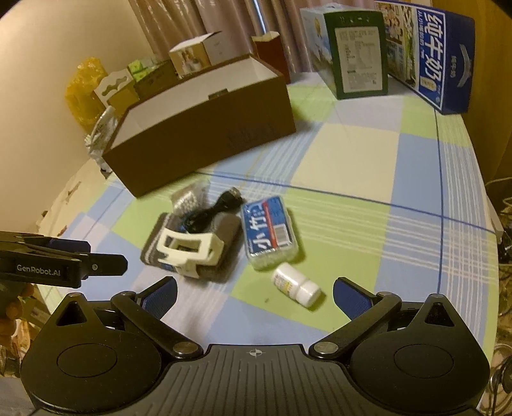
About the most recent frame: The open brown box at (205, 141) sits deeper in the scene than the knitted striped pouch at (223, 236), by 9.7 centimeters.
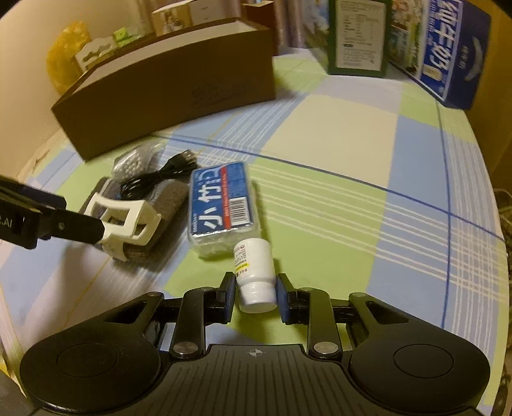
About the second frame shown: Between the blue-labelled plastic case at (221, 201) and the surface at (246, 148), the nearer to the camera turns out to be the blue-labelled plastic case at (221, 201).
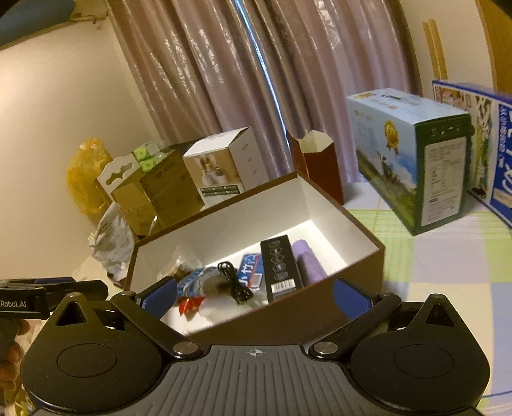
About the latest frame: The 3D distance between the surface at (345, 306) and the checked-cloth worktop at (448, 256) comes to 31.6 centimeters.
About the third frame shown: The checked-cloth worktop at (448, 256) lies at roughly 28.7 centimeters from the camera.
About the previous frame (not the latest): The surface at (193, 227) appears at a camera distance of 17.8 centimeters.
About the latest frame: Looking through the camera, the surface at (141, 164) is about 132.4 centimeters away.
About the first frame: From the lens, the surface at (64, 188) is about 132.8 centimeters away.
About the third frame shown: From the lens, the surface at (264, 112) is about 131.2 centimeters away.
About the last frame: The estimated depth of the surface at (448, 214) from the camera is 32.0 centimeters.
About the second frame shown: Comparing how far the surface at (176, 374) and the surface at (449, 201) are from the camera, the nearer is the surface at (176, 374).
